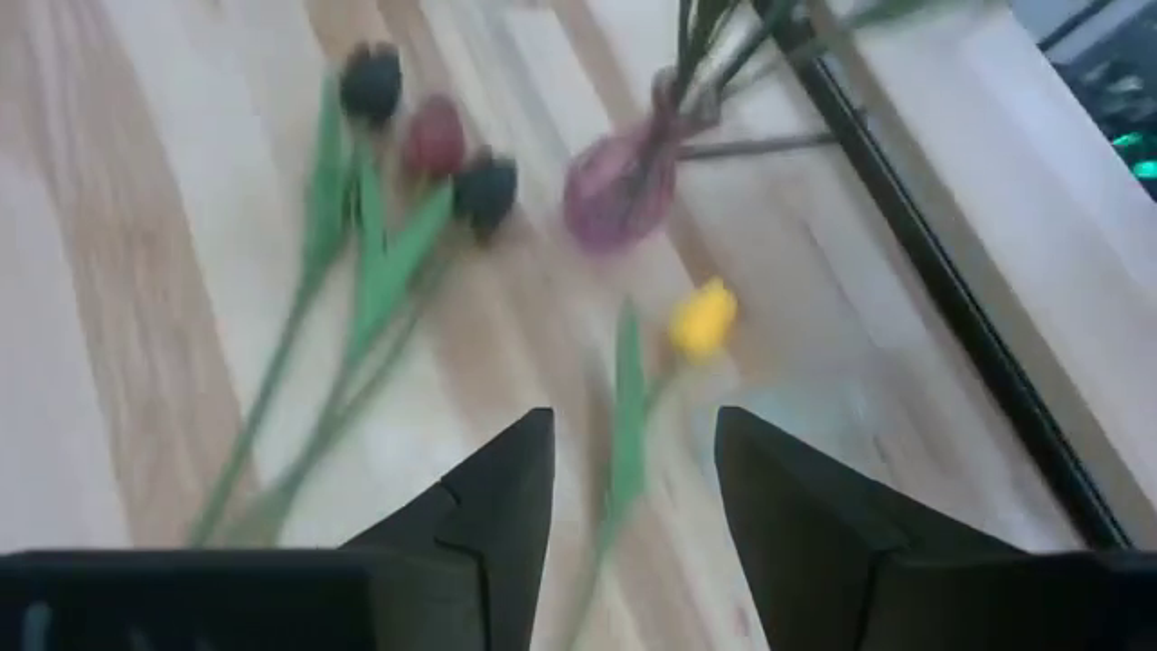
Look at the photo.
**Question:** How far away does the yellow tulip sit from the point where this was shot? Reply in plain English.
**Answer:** Depth: 335 mm.

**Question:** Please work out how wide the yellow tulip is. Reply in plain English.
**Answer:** My estimate is 46 mm.

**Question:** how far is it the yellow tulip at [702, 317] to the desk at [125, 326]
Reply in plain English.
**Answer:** approx 278 mm

